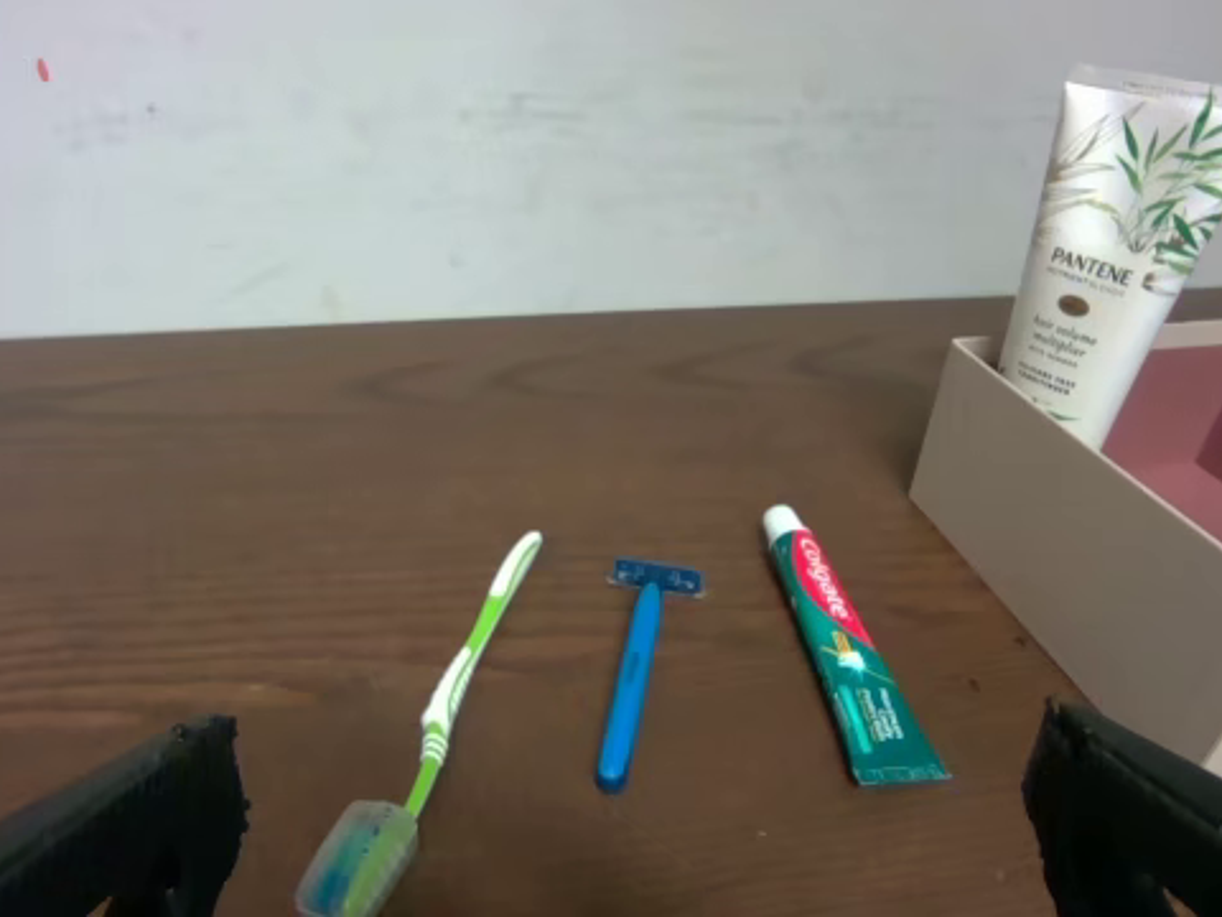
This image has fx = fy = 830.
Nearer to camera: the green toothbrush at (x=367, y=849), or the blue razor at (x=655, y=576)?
green toothbrush
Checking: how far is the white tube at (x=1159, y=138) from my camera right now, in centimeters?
29
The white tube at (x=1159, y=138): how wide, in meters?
0.06
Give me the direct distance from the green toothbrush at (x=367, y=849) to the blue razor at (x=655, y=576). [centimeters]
16
